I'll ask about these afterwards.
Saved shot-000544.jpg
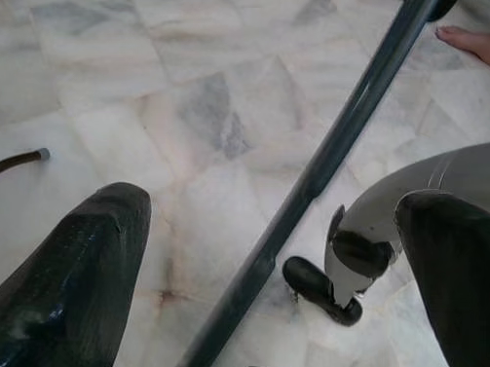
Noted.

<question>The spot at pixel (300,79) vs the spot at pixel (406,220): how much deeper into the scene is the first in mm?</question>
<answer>roughly 980 mm</answer>
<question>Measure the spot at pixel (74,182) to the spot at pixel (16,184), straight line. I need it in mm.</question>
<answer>roughly 122 mm</answer>
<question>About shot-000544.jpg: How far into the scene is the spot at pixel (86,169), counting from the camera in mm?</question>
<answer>roughly 888 mm</answer>
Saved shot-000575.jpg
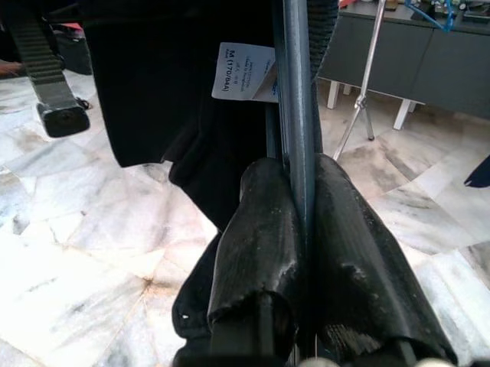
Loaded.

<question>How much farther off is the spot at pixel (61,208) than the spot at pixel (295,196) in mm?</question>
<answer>roughly 1163 mm</answer>
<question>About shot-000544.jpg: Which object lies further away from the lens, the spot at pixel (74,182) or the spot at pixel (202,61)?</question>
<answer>the spot at pixel (202,61)</answer>
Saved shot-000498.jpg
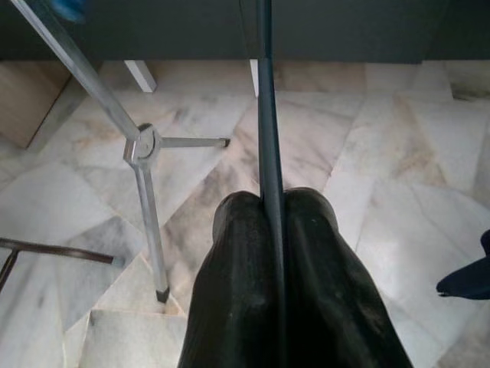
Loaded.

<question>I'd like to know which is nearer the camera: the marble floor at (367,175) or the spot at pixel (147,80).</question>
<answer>the marble floor at (367,175)</answer>
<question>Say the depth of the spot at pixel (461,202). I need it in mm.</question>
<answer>roughly 727 mm</answer>
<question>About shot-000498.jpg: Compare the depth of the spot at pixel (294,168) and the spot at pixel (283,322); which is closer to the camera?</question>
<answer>the spot at pixel (283,322)</answer>
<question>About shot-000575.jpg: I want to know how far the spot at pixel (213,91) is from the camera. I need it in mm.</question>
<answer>roughly 129 mm</answer>
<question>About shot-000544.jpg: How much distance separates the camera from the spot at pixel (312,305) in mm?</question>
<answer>roughly 834 mm</answer>
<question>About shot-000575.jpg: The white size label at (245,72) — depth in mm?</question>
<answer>roughly 122 mm</answer>
